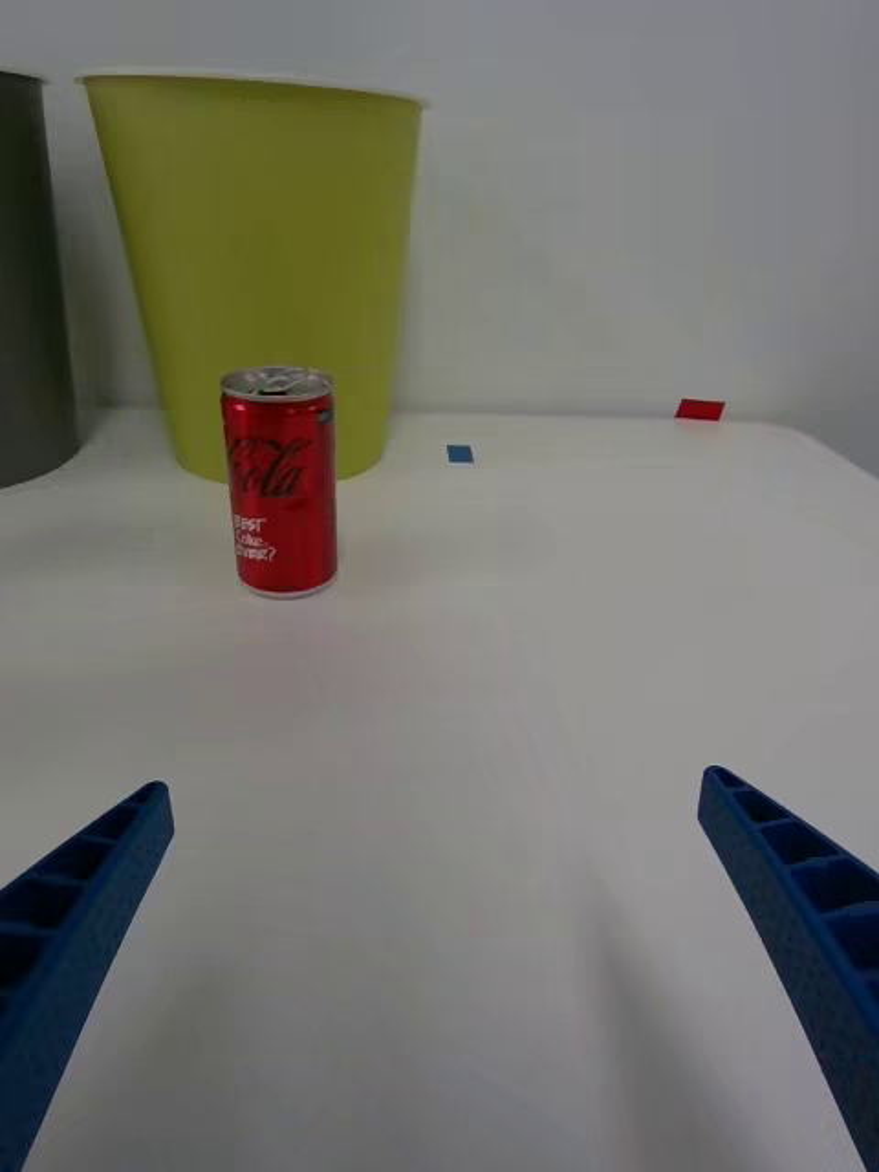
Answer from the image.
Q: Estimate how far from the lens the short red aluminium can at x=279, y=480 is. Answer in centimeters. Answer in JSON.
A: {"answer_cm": 33.0}
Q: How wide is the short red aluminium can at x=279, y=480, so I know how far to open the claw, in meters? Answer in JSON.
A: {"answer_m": 0.051}
